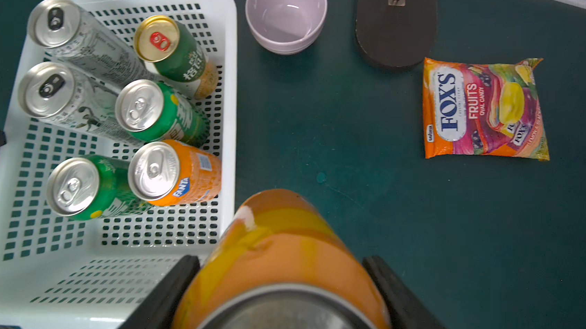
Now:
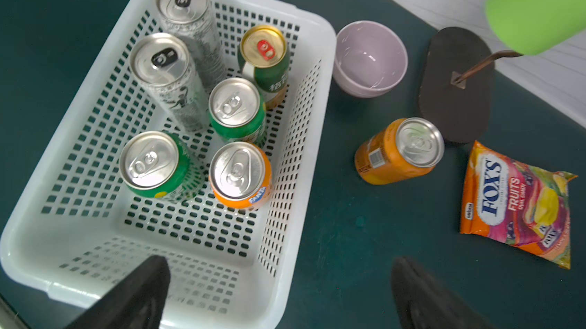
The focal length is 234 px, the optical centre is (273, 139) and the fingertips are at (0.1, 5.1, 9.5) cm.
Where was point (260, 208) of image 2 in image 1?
[218, 195]
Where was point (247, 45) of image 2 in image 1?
[141, 43]
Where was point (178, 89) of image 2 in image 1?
[76, 111]
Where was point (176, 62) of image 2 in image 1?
[64, 86]
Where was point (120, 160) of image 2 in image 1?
[48, 195]
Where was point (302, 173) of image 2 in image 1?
[224, 152]
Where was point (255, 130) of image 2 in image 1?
[172, 124]
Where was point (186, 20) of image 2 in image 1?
[64, 40]
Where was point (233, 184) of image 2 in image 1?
[155, 184]
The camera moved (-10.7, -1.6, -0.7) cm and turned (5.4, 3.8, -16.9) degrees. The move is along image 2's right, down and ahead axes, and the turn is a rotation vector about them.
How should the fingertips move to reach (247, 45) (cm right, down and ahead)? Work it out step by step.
Same point in image 1: (141, 43)
Lens distortion: small
With the camera's turn undone = (141, 43) rotated by (-5.4, -3.8, 16.9) degrees = (157, 29)
Disparity in x = 157 - 247 = -90 px
Pixels from centre = 157 - 273 = -116 px
Depth = (focal length * move right - pixels from centre * move ahead) / disparity = (234 * (-10.7) - (-116) * (-0.7)) / (-90) = (-2503.8 - 81.2) / (-90) = -2585 / (-90) = 28.7 cm
Right of the camera: about -3.2 cm
Down from the camera: about -10.7 cm
Offset = (right, down, depth) - fingertips = (-3.2, -10.7, 28.7) - (0.1, 5.1, 9.5) = (-3.3, -15.8, 19.2) cm
Between the fingers? no
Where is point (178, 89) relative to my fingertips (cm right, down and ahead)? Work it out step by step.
Same point in image 1: (76, 111)
Lens distortion: small
With the camera's turn undone = (76, 111) rotated by (-5.4, -3.8, 16.9) degrees = (67, 71)
Disparity in x = 67 - 178 = -111 px
Pixels from centre = 67 - 273 = -206 px
Depth = (focal length * move right - pixels from centre * move ahead) / disparity = (234 * (-10.7) - (-206) * (-0.7)) / (-111) = (-2503.8 - 144.2) / (-111) = -2648 / (-111) = 23.9 cm
Right of the camera: about -9.7 cm
Down from the camera: about -4.8 cm
Offset = (right, down, depth) - fingertips = (-9.7, -4.8, 23.9) - (0.1, 5.1, 9.5) = (-9.8, -9.9, 14.4) cm
Between the fingers? no
